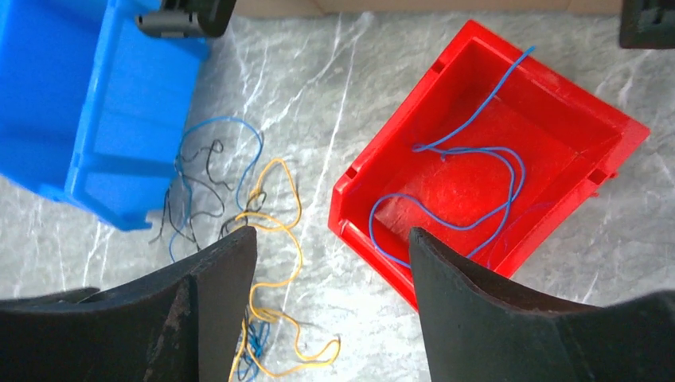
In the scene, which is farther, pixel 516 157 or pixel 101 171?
pixel 101 171

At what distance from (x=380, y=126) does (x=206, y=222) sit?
0.215 m

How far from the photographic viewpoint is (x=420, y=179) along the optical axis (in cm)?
29.4

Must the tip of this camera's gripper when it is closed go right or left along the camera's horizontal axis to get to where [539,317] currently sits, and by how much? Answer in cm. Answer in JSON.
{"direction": "right", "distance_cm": 3.3}

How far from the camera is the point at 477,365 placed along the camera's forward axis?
0.234ft

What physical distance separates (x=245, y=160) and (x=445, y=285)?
30.5cm

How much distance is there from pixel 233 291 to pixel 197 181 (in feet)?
0.981

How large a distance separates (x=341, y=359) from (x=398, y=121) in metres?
0.224

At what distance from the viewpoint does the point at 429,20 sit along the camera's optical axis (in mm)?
300

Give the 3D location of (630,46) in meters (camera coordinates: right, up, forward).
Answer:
(0.112, 0.056, 0.134)

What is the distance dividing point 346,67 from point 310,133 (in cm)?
7.1

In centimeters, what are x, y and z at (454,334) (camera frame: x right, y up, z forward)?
(2.8, -3.6, 8.5)

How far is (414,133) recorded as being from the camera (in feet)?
0.839

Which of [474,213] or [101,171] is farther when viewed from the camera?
[101,171]

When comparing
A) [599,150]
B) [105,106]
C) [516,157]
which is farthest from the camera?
[105,106]

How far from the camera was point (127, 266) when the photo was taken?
418mm

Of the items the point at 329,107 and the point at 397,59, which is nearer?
the point at 397,59

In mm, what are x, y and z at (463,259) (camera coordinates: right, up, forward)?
(36, -21, 103)

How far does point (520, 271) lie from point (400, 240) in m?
0.096

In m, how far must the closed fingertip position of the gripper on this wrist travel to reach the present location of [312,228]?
0.186

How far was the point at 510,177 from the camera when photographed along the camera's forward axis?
0.889 ft

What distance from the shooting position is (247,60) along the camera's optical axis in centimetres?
36.6

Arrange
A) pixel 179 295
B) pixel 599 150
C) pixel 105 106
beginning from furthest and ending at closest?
pixel 105 106 > pixel 599 150 > pixel 179 295

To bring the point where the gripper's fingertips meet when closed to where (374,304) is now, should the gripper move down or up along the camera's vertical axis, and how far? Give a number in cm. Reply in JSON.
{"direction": "down", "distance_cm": 8.4}

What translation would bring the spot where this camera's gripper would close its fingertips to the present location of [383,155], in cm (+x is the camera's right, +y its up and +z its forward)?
(3.3, 4.2, 9.4)

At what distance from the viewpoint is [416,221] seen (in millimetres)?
295

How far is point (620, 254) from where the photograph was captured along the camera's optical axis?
0.810 feet
